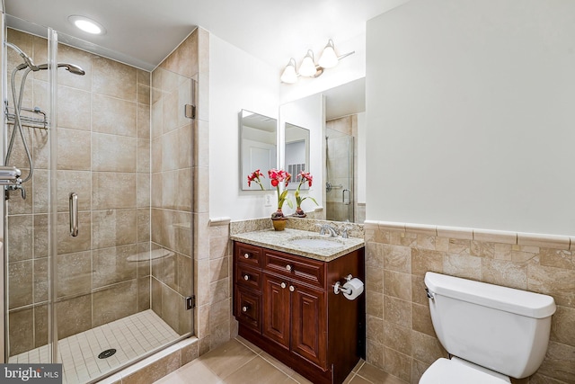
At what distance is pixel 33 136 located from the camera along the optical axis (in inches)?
56.9

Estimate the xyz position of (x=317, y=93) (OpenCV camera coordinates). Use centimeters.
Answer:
(26, -84, 206)

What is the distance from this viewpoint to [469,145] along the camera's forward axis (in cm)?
131

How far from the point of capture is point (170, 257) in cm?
196

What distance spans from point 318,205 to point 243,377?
4.40 feet

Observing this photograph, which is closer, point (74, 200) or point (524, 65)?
point (524, 65)

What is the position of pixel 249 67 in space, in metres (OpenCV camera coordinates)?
(-0.34, -1.09, 2.10)

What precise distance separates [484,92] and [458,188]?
1.71 feet

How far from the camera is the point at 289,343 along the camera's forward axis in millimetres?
1547

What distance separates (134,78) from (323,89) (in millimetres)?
1638

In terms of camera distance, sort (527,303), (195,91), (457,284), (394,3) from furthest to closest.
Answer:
1. (195,91)
2. (394,3)
3. (457,284)
4. (527,303)

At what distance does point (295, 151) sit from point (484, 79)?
1412mm

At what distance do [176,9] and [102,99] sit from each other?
0.94 m

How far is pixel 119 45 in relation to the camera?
1957 mm

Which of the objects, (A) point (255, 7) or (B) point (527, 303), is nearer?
(B) point (527, 303)

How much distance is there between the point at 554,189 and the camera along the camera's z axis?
1.12 m

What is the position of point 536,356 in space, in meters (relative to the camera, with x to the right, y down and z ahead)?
(1.07, 0.71, 1.03)

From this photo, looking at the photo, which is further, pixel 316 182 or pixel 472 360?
pixel 316 182

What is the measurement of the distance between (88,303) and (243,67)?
2.21 m

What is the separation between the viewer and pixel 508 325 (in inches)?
41.5

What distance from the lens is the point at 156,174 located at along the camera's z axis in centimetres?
202

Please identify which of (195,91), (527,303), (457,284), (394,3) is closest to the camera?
(527,303)

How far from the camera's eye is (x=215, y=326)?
1.86 meters
